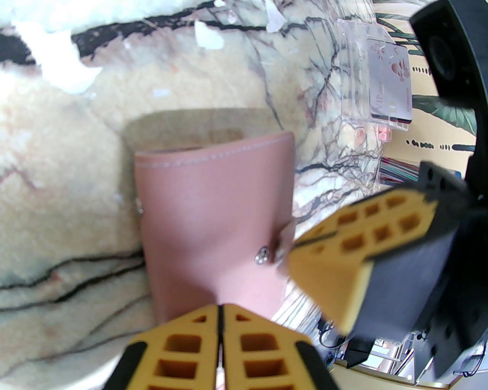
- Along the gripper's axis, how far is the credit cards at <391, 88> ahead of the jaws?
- 0.162 meters.
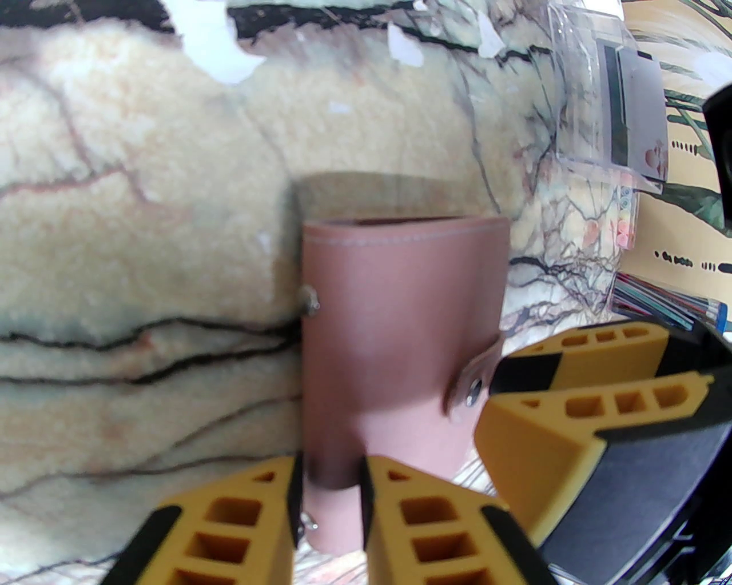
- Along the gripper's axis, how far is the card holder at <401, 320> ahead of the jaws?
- 0.008 meters.
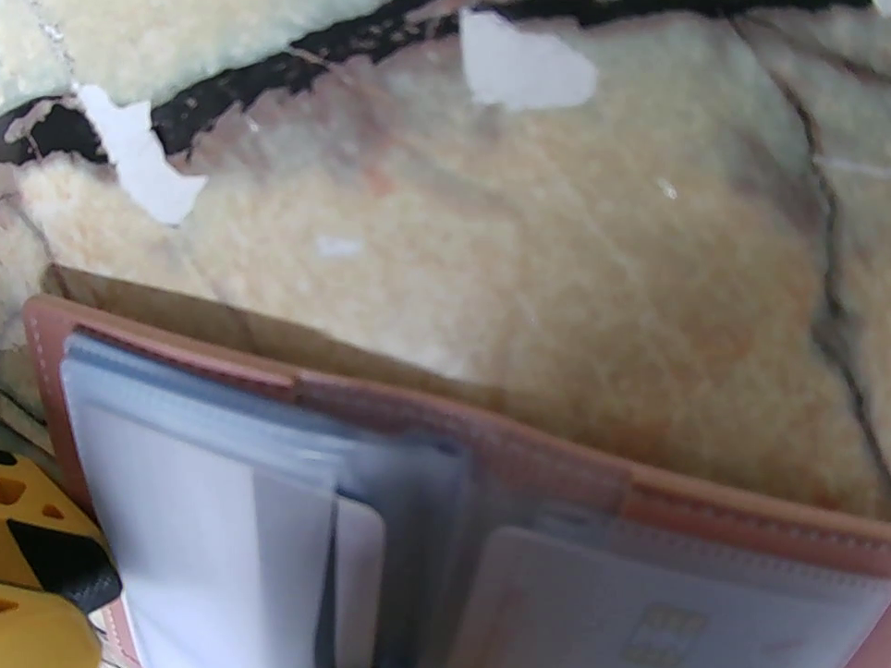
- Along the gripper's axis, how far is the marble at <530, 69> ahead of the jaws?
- 0.009 meters.
